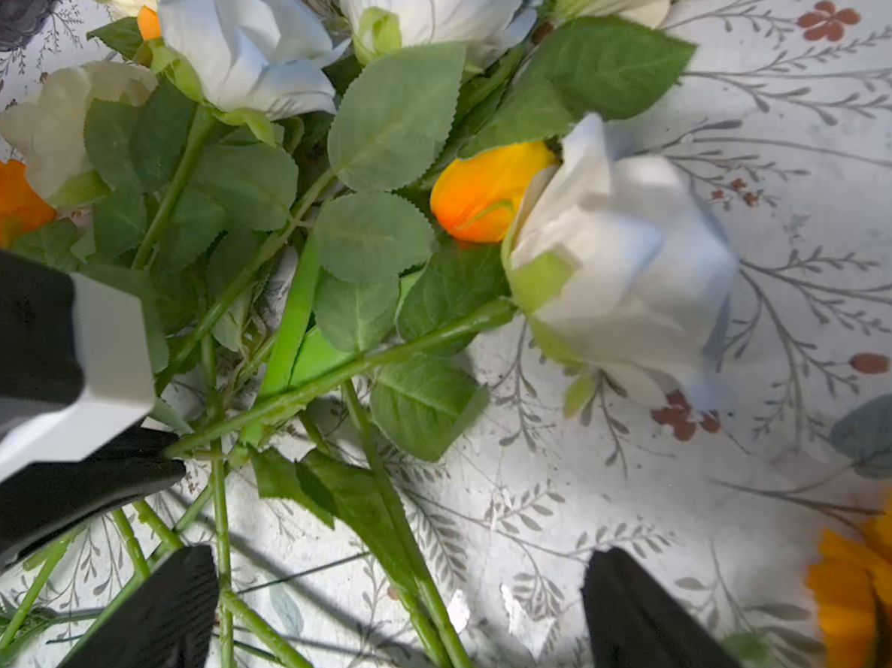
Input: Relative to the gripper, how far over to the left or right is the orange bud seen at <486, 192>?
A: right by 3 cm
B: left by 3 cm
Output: A
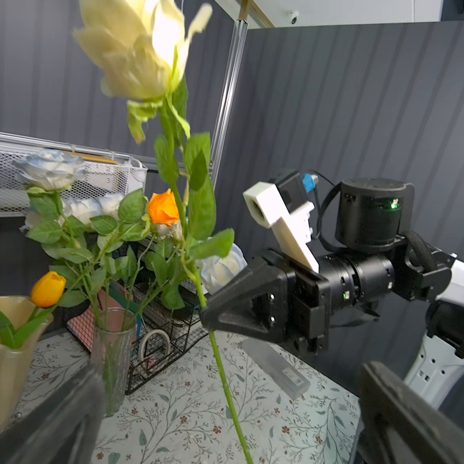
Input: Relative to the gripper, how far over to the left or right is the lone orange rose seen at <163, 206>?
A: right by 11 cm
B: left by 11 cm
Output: B
